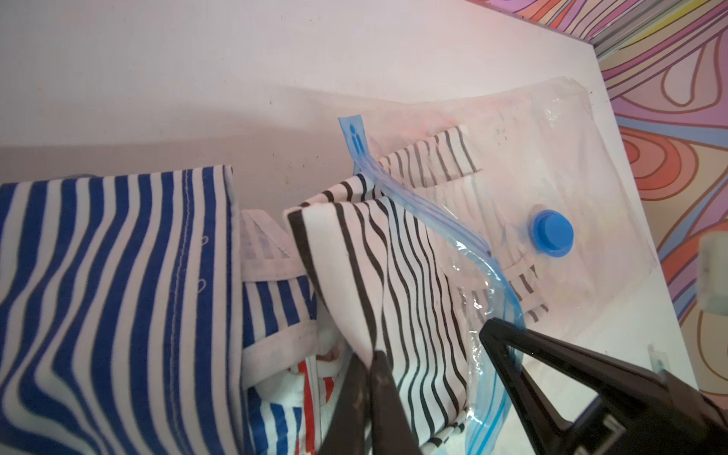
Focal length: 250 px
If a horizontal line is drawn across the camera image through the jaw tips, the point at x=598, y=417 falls below it.
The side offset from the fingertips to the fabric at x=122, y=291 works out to 10.1 cm to the left.
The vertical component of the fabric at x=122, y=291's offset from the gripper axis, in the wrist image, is 1.7 cm up.
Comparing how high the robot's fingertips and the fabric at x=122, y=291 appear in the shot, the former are lower.
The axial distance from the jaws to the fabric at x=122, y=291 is 2.0 cm.
